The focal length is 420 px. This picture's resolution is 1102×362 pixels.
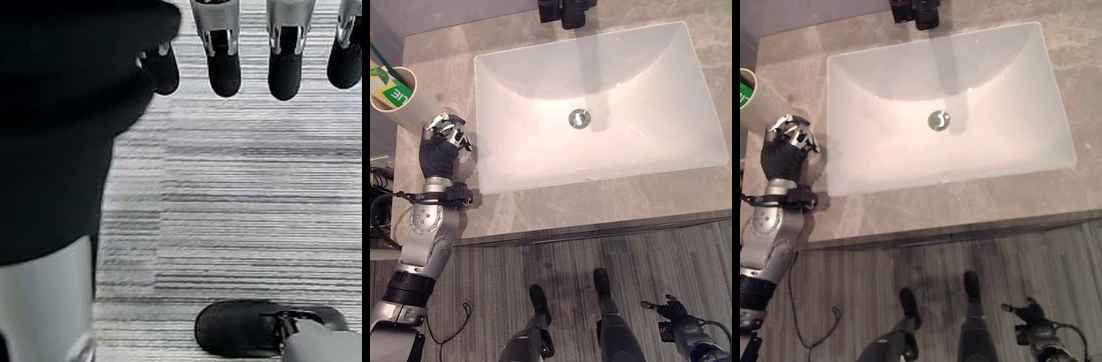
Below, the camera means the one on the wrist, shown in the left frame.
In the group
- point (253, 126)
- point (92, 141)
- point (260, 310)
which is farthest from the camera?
point (253, 126)

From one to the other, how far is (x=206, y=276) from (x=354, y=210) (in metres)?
0.217

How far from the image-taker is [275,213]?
1.848 ft

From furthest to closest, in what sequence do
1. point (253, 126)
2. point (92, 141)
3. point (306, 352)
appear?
point (253, 126) > point (306, 352) > point (92, 141)

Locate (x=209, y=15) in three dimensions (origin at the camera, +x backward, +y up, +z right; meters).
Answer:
(-0.151, 0.058, 0.010)

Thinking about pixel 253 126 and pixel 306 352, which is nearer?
pixel 306 352

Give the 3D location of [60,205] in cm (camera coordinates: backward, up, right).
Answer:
(-6.9, -0.4, -1.8)

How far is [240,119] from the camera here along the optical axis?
608 millimetres

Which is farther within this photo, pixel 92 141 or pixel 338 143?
pixel 338 143

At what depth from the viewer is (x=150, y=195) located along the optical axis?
0.602m

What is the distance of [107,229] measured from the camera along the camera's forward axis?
599mm

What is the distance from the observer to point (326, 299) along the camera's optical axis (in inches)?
20.40

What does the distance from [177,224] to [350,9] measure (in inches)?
18.25

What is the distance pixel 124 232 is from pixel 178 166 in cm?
11.6

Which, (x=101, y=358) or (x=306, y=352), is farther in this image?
(x=101, y=358)

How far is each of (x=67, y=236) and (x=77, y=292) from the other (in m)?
0.015

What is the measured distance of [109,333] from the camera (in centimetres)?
56.5

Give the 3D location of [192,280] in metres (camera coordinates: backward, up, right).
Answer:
(-0.560, -0.130, 0.014)

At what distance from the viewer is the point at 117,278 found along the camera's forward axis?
58.1cm

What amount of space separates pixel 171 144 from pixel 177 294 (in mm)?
208

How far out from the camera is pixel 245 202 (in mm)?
574

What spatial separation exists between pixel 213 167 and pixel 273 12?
0.443 meters

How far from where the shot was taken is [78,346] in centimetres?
9.1
